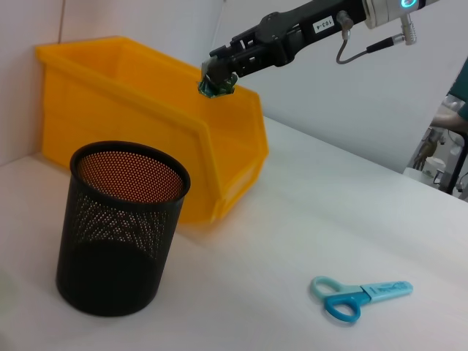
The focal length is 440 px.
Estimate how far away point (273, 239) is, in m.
0.48
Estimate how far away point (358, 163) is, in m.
0.75
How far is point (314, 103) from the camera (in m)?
0.80
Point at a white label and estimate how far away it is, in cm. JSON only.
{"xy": [323, 25], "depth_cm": 41.2}
